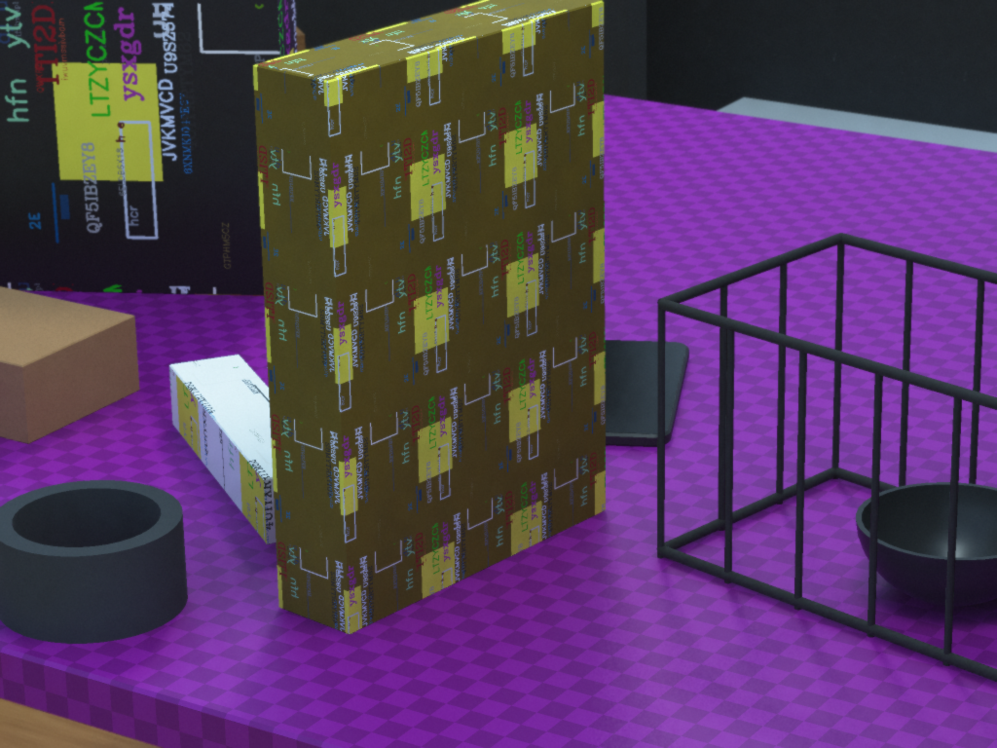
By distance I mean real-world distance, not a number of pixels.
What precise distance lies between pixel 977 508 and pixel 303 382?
1.209 feet

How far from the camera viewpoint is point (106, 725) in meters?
1.436

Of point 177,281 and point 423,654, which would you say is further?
point 177,281

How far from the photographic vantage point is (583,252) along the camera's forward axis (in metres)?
1.543

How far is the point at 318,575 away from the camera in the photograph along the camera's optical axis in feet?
4.825

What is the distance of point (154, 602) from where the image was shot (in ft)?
4.837

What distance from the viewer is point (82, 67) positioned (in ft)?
6.289

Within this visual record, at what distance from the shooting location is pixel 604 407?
158.7cm

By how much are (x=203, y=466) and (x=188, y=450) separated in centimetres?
2.7

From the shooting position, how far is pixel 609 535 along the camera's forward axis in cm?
157.9

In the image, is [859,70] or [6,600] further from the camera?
[859,70]

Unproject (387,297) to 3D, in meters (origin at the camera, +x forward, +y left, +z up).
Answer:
(1.432, 0.055, 0.038)

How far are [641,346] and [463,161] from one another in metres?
0.404

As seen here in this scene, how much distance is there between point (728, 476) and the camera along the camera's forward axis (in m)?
1.497

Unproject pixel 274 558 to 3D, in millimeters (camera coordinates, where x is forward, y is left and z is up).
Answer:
(1558, 120, -99)

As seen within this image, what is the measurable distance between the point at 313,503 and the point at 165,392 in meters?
0.358

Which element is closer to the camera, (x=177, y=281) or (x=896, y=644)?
(x=896, y=644)
